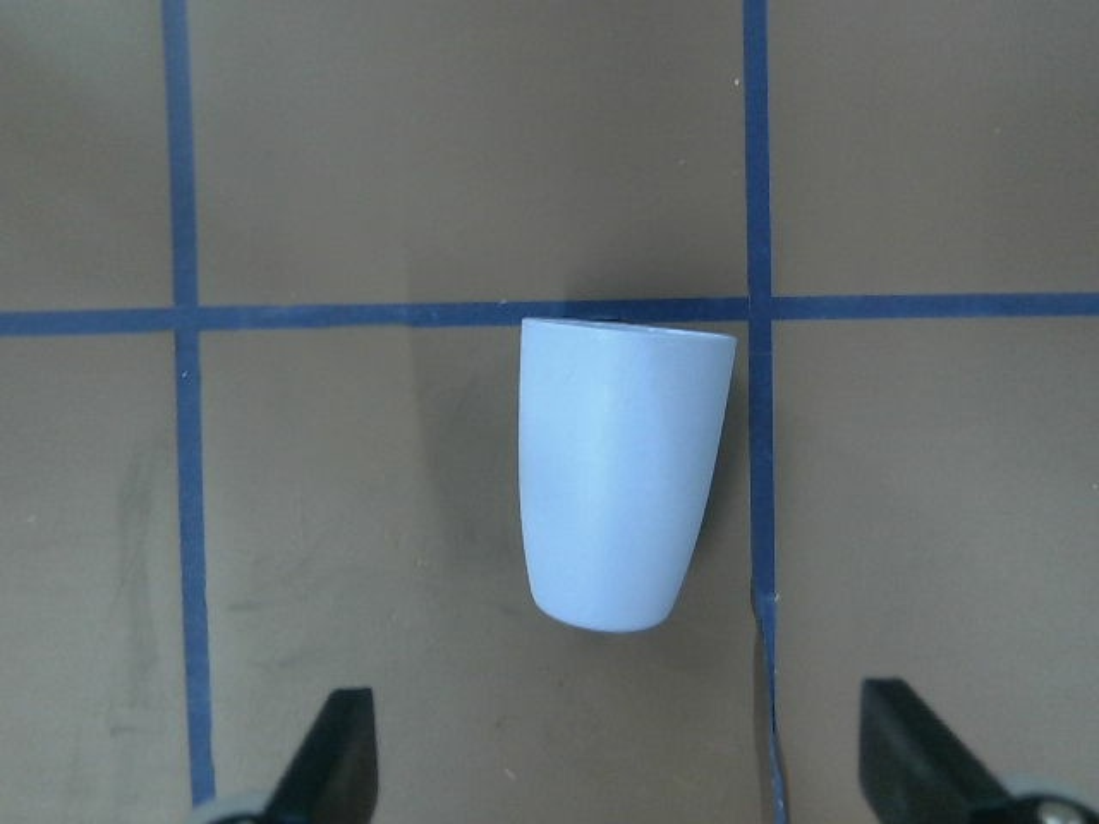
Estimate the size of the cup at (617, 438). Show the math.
Physical size ≈ 10.9 cm
Opposite edges: (598, 628), (630, 324)
Size in the image = √((630 - 598)² + (628 - 324)²) = 306 px
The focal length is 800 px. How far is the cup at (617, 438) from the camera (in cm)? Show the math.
Depth = focal length × physical size / size in the image = 800 × 10.9 / 306 = 28.5 cm
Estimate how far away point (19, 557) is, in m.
0.328
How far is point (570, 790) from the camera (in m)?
0.341
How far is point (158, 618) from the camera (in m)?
0.331
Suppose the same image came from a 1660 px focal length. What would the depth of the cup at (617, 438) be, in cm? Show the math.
Depth = focal length × physical size / size in the image = 1660 × 10.9 / 306 = 59.1 cm
